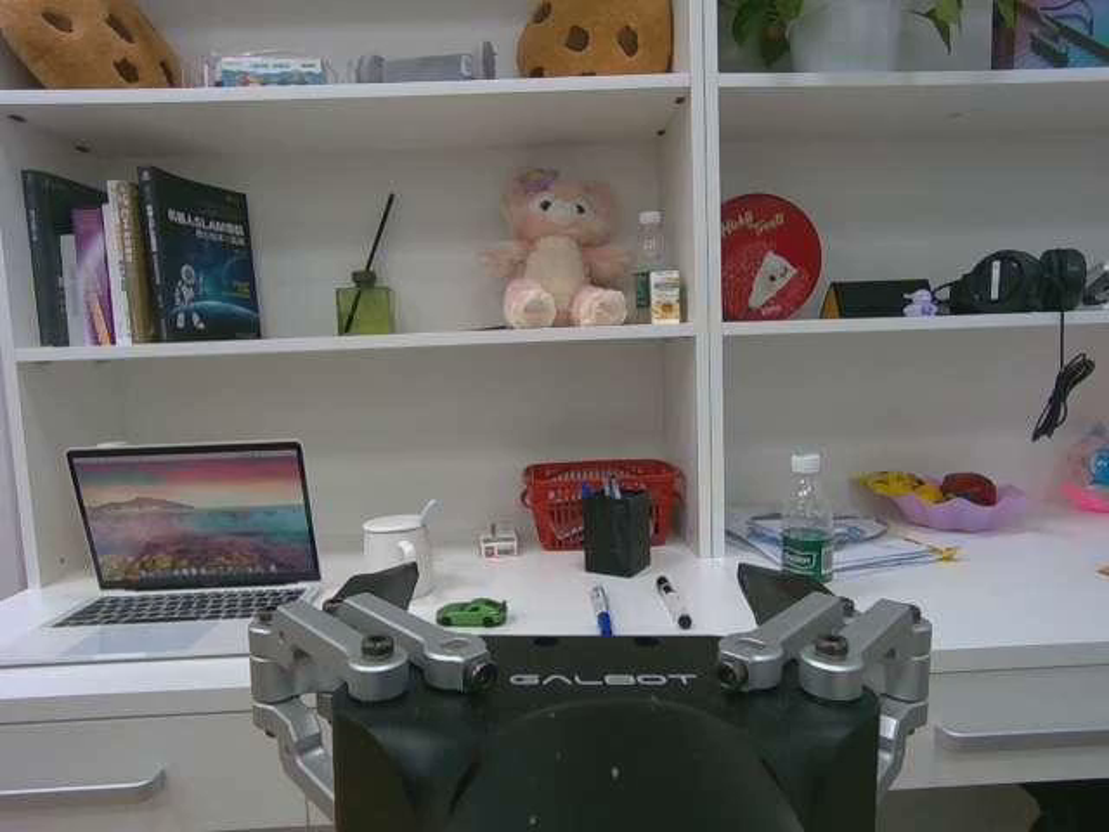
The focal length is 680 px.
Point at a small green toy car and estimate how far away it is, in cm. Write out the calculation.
Location: (482, 611)
Edge pixels: (437, 612), (506, 612)
Size in the image = 506 − 437 = 69 px
True size ≈ 8.0 cm
Distance from the camera = focal length × true size ÷ size in the image = 680 × 8.0 ÷ 69 = 78.8 cm
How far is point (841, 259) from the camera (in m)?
1.18
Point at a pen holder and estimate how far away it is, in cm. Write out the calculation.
Location: (617, 524)
Edge pixels: (617, 500), (617, 576)
Size in the image = 576 − 500 = 76 px
True size ≈ 10.5 cm
Distance from the camera = focal length × true size ÷ size in the image = 680 × 10.5 ÷ 76 = 93.9 cm
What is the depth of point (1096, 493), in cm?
113.8
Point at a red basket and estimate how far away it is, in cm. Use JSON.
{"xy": [551, 484], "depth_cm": 100.3}
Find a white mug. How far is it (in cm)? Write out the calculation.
Location: (399, 538)
Edge pixels: (364, 549), (430, 549)
Size in the image = 430 − 364 = 66 px
True size ≈ 8.3 cm
Distance from the camera = focal length × true size ÷ size in the image = 680 × 8.3 ÷ 66 = 85.5 cm
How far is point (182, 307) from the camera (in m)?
0.99
